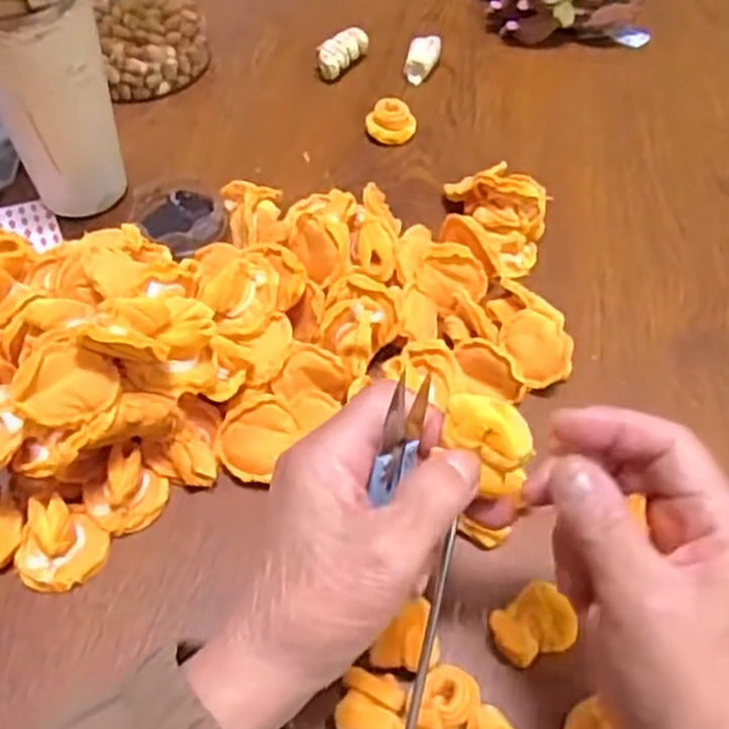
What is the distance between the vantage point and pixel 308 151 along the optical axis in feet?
2.02

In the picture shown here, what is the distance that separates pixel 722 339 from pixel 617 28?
35.6 centimetres

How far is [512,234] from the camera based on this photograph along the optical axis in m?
0.53

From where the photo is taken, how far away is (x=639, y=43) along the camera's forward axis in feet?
2.34

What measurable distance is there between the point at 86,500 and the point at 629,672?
0.973ft

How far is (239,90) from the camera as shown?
2.170ft

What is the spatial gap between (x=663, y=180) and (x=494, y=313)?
0.21 m

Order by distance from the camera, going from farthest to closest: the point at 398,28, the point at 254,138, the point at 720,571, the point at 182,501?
the point at 398,28, the point at 254,138, the point at 182,501, the point at 720,571

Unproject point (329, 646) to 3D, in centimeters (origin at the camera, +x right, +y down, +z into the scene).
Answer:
(-1.2, 9.4, 25.8)

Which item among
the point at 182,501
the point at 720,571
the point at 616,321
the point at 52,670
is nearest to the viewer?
the point at 720,571

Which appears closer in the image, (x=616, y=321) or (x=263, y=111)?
(x=616, y=321)

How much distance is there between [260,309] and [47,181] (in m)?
0.20

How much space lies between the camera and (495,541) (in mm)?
415

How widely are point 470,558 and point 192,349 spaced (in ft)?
0.60

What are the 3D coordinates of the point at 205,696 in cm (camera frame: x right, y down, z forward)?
(-5.4, 11.2, 26.3)

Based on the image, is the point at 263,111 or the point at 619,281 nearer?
the point at 619,281

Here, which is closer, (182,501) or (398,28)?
(182,501)

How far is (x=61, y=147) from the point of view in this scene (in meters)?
0.50

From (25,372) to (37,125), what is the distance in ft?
0.64

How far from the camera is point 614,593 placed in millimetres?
252

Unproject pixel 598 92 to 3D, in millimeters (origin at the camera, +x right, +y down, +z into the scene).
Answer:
(200, -233, 665)

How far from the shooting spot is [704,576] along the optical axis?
10.16 inches

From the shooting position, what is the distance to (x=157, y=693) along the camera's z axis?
0.868 ft
